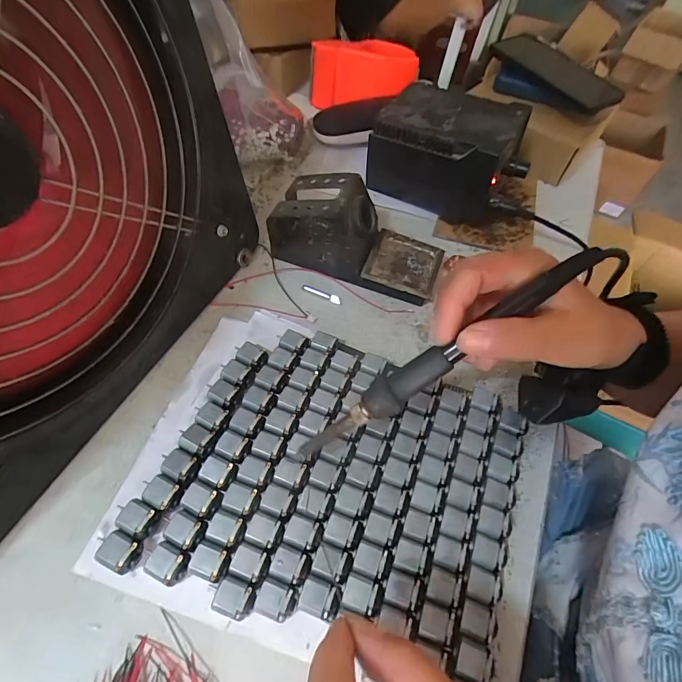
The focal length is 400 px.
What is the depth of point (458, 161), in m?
0.400
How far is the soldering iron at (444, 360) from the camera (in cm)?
22.0
